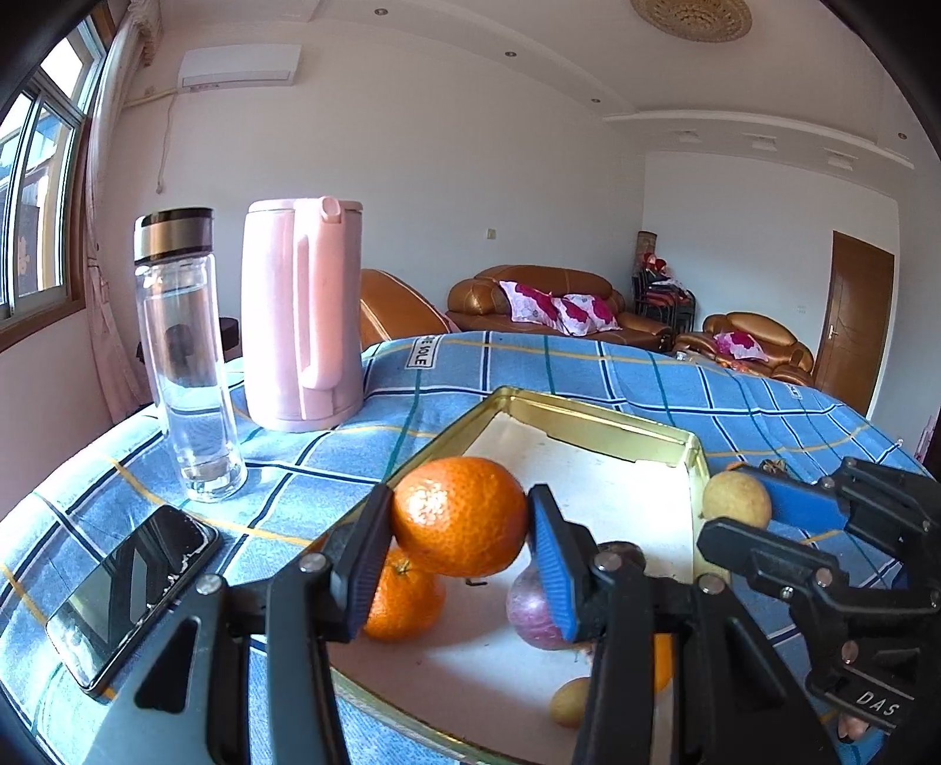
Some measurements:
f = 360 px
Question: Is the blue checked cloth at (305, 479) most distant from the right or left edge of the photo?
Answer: Right

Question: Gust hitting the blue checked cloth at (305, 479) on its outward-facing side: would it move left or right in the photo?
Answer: Right

